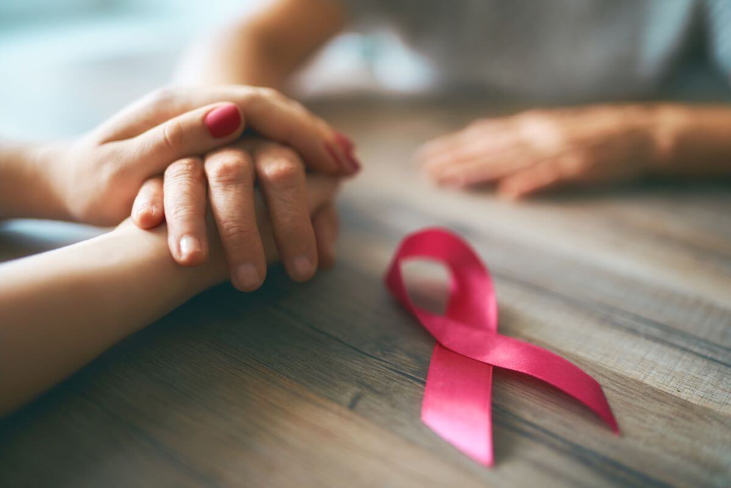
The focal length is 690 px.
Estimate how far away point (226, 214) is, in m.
0.293
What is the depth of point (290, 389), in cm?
26.8
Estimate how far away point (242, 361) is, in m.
0.279
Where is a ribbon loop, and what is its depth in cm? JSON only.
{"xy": [476, 349], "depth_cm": 28.8}
